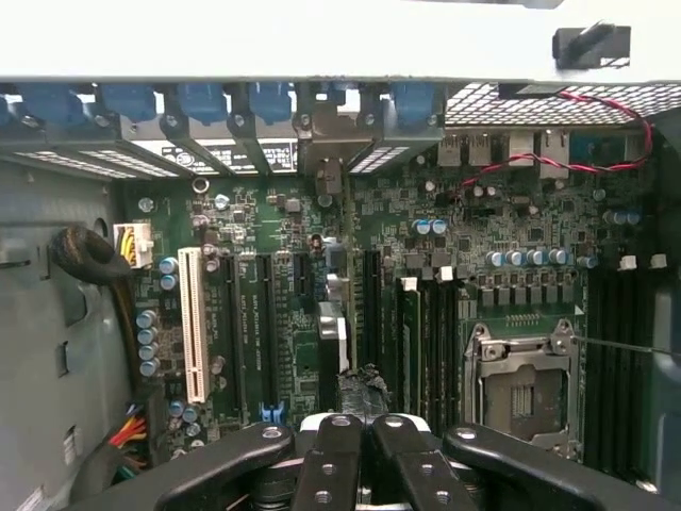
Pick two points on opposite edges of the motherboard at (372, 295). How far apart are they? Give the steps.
Physical span ≈ 27.5 cm
Edges: (136, 294), (588, 297)
Apparent span = √((588 - 136)² + (297 - 294)²) = 452 px
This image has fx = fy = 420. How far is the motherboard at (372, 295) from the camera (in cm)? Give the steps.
Distance = focal length · physical span / apparent span = 420 · 27.5 / 452 = 25.6 cm
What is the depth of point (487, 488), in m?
0.094
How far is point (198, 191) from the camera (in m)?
0.235
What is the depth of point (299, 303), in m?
0.247
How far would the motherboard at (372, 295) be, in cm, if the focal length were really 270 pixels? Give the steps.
Distance = focal length · physical span / apparent span = 270 · 27.5 / 452 = 16.4 cm
